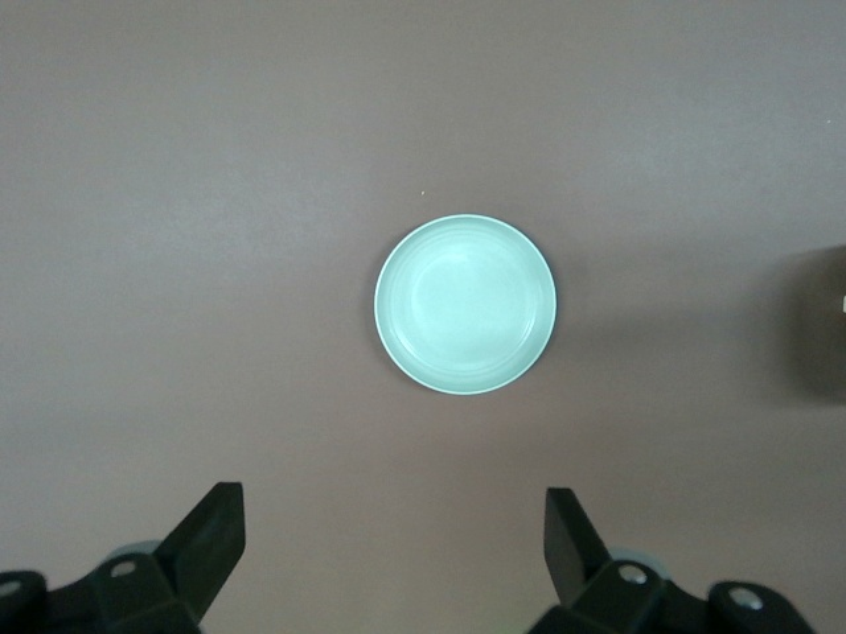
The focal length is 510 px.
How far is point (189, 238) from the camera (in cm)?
53.7
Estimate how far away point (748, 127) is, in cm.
50.0
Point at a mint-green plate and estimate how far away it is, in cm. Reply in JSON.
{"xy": [465, 287], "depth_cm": 53.7}
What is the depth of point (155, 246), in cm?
54.0
